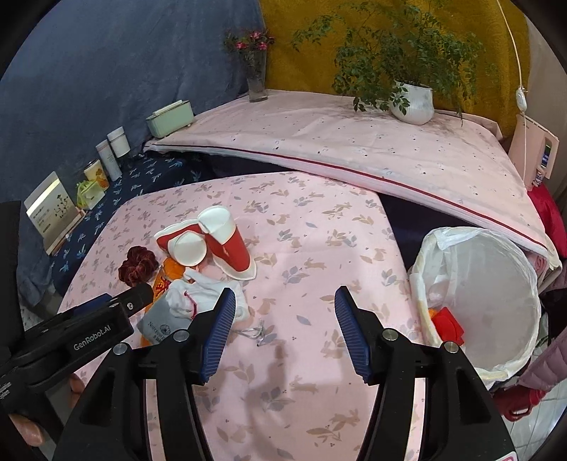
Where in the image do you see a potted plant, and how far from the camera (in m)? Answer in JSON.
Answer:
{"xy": [413, 100], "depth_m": 0.491}

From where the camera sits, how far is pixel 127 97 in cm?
61.6

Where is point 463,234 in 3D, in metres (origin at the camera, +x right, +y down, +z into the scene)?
(0.283, -0.007, 0.263)

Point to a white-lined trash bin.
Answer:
(485, 302)

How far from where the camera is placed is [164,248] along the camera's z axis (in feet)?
0.929

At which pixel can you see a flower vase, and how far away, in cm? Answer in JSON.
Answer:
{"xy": [257, 78], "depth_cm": 88.8}

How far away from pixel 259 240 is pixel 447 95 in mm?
607

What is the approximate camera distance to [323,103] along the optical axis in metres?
0.766

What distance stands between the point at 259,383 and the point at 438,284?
1.188 feet

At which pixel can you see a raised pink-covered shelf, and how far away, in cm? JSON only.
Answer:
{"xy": [354, 141], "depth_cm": 46.9}

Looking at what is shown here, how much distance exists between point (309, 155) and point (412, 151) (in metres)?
0.248

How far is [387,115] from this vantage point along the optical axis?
24.23 inches

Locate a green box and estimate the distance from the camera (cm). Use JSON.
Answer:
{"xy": [170, 118], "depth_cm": 71.3}

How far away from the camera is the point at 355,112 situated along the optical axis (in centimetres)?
63.8

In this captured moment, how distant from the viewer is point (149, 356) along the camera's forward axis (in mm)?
66

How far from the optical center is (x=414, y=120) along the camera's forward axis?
538mm

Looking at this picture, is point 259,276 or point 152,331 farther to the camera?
point 259,276

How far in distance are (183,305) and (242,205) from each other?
22.4cm

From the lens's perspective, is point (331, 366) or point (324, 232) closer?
point (331, 366)

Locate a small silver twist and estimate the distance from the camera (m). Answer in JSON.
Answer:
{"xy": [253, 333], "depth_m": 0.233}

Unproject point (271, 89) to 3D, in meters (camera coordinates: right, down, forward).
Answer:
(-0.075, -0.850, 1.053)

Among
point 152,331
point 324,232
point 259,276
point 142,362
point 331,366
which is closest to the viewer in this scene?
point 142,362

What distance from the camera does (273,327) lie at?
0.236 metres
